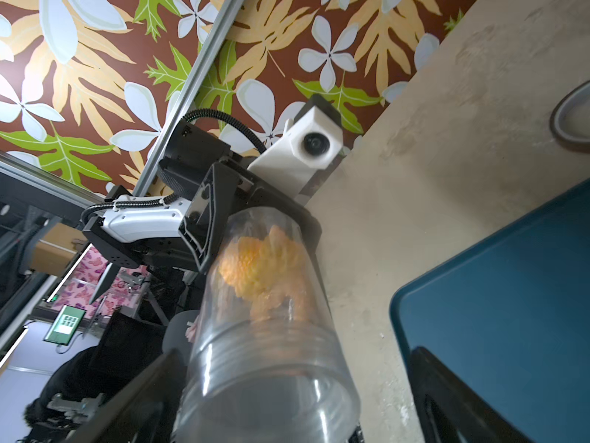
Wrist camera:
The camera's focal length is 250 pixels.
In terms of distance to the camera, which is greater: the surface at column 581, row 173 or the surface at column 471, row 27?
The surface at column 471, row 27
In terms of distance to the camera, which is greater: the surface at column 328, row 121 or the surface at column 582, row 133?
The surface at column 582, row 133
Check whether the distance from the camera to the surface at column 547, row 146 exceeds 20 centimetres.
Yes
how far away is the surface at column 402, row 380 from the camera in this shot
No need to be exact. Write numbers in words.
Thirty-three centimetres
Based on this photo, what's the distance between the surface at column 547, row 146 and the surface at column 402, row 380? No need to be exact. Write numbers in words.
Thirty-three centimetres
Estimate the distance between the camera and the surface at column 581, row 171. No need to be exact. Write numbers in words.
Twenty-seven centimetres
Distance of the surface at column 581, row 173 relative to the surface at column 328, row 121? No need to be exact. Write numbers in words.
Thirty centimetres
